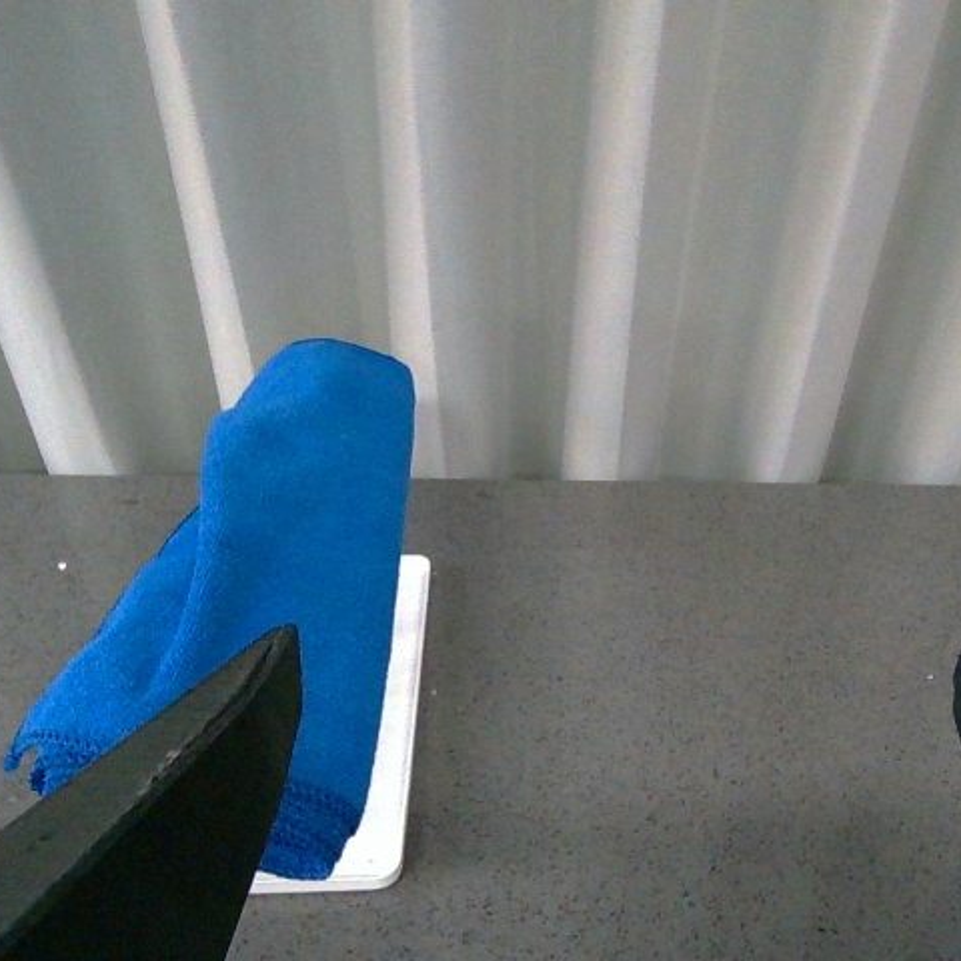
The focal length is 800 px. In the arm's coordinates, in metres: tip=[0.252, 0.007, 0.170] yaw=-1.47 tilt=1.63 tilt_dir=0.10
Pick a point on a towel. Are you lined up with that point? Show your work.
Towel: at (271, 581)
Where the gripper would land if lowered straight down: below the image
Error right in the image ≈ -0.111 m
Error up in the image ≈ 0.182 m
Image right, in the arm's axes = (cos(yaw), sin(yaw)) = (cos(-1.47), sin(-1.47)) = (0.101, -0.995)
Image up, in the arm's axes = (-sin(yaw), cos(yaw)) = (0.995, 0.101)
Move = error right × image right + error up × image up = -0.111 × (0.101, -0.995) + 0.182 × (0.995, 0.101) = (0.170, 0.129) m
New position = tip + move = (0.252, 0.007) + (0.170, 0.129) = (0.422, 0.136) m
Length of the move = √(0.170² + 0.129²) = 0.213 m
Lined up (within 0.02 m)? 0.213 ≥ 0.02, so no
